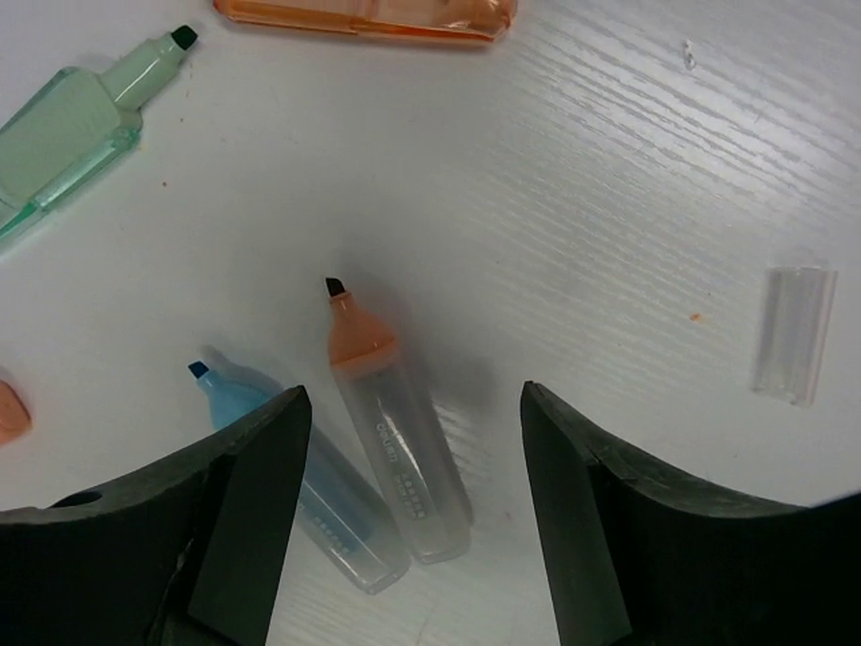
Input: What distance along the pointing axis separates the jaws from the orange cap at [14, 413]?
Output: 0.018 m
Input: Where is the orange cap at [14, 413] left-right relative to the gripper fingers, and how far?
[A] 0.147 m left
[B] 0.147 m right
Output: A
